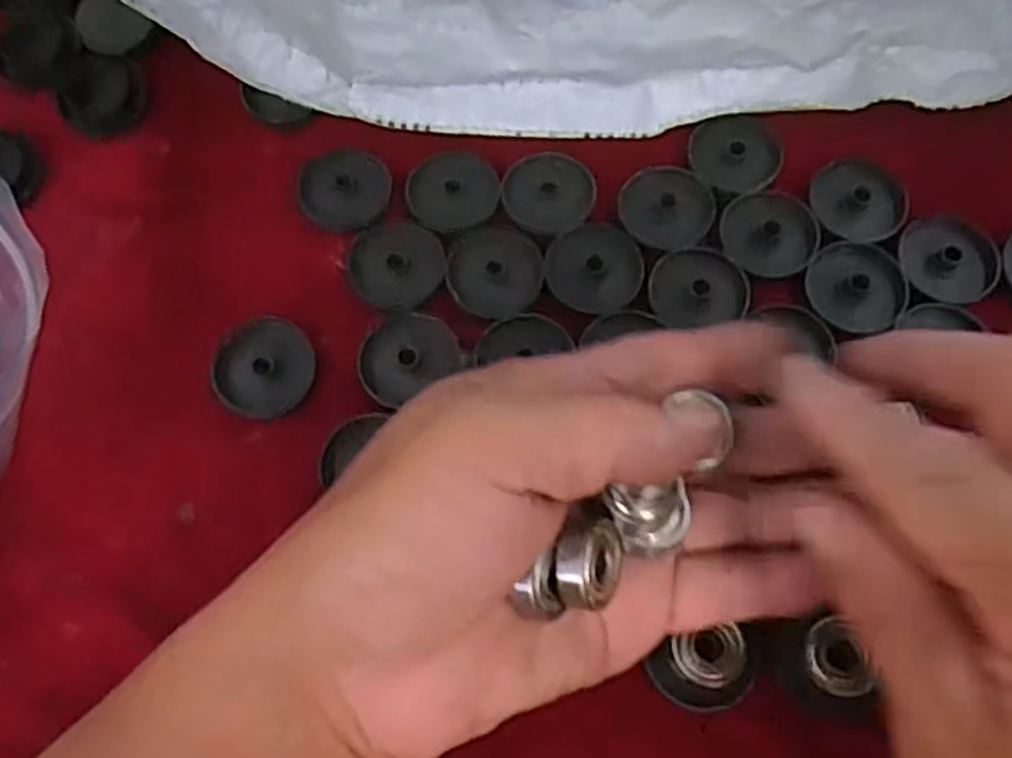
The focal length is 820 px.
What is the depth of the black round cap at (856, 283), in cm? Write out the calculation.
Opposite edges: (804, 288), (908, 288)
Actual size: about 3.5 cm
Size in the image = 908 - 804 = 104 px
Distance = focal length * actual size / size in the image = 820 * 3.5 / 104 = 27.6 cm
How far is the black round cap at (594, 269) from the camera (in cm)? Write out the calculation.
Opposite edges: (544, 269), (644, 269)
Actual size: about 3.4 cm
Size in the image = 644 - 544 = 100 px
Distance = focal length * actual size / size in the image = 820 * 3.4 / 100 = 27.9 cm
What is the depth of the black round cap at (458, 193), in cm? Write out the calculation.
Opposite edges: (405, 192), (500, 192)
Actual size: about 3.3 cm
Size in the image = 500 - 405 = 95 px
Distance = focal length * actual size / size in the image = 820 * 3.3 / 95 = 28.5 cm
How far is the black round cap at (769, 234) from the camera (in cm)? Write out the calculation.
Opposite edges: (719, 234), (820, 234)
Actual size: about 3.5 cm
Size in the image = 820 - 719 = 101 px
Distance = focal length * actual size / size in the image = 820 * 3.5 / 101 = 28.4 cm
